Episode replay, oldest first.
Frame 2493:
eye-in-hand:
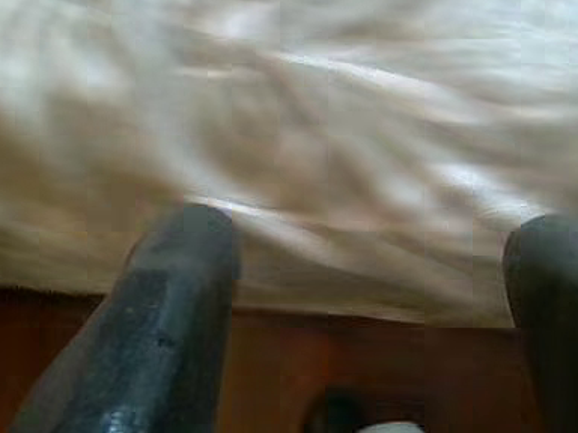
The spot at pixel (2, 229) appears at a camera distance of 0.286 m.
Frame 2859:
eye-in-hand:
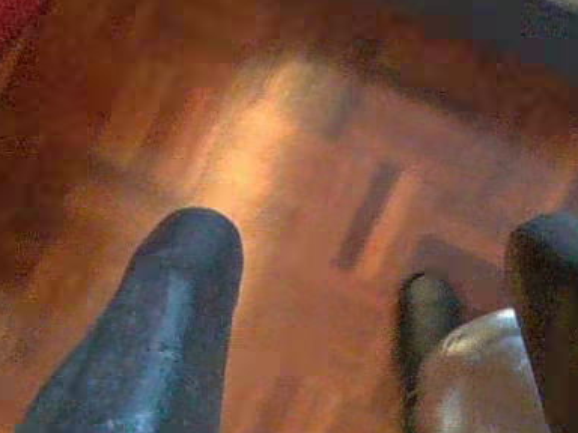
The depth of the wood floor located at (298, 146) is 0.671 m.
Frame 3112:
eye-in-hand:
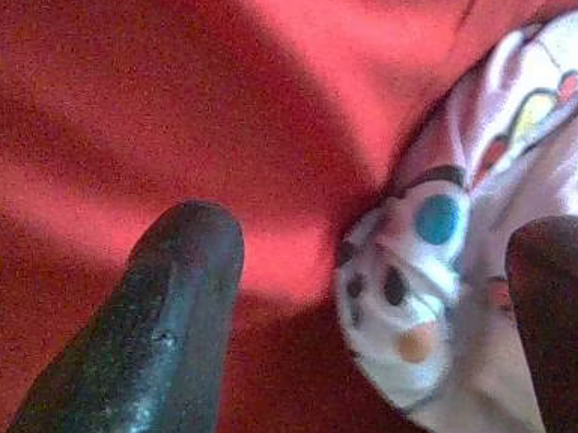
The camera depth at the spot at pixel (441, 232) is 0.251 m.
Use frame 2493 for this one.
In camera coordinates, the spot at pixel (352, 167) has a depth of 0.261 m.
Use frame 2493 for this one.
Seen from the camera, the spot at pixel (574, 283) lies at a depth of 0.075 m.
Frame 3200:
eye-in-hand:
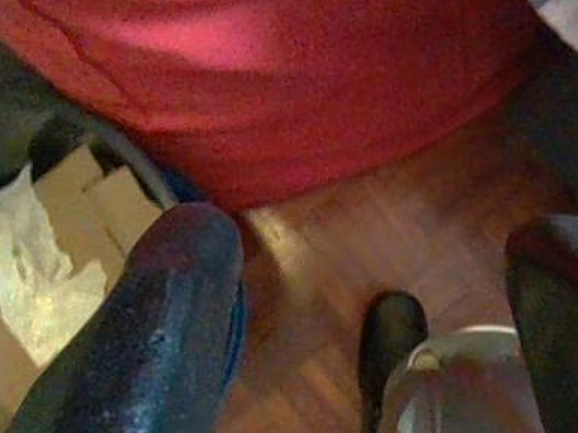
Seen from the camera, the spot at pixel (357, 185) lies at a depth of 0.648 m.
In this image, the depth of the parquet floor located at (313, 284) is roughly 0.644 m.
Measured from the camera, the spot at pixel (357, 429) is 0.629 m away.
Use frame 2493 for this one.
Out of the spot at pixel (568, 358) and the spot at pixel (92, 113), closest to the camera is the spot at pixel (568, 358).
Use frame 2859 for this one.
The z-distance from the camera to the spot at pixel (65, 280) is 0.710 m.
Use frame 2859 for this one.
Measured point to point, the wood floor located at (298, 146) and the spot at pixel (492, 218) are 0.225 m apart.
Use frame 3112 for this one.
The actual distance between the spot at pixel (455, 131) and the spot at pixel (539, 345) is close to 0.191 m.
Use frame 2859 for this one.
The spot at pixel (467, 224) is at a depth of 0.641 m.
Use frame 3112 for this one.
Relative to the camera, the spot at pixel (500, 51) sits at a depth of 0.280 m.
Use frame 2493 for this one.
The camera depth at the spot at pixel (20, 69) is 0.267 m.
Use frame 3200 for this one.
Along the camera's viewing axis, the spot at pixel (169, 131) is 0.395 m out.
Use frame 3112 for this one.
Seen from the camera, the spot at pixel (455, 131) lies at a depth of 0.269 m.
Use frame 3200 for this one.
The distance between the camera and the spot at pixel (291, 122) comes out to 0.433 m.
